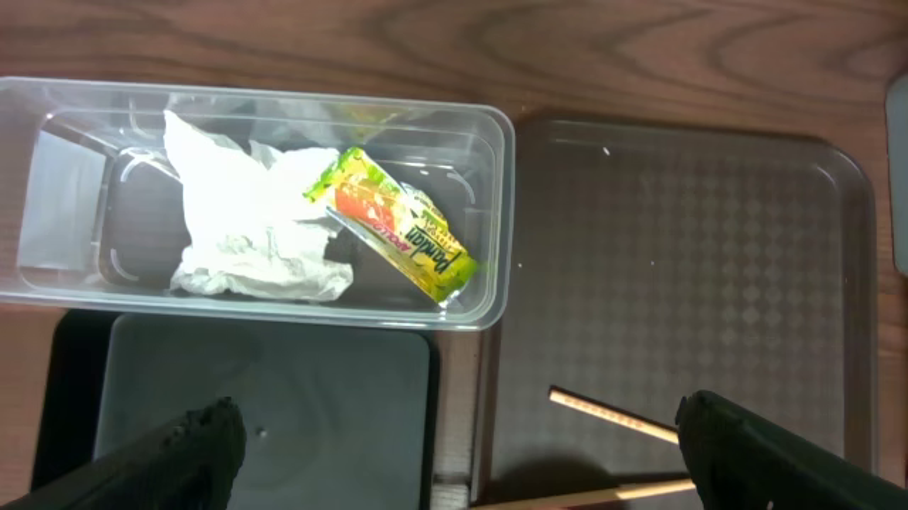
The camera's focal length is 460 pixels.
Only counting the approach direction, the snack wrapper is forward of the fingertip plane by 26 cm.
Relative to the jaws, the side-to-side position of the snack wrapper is 5 cm to the left.
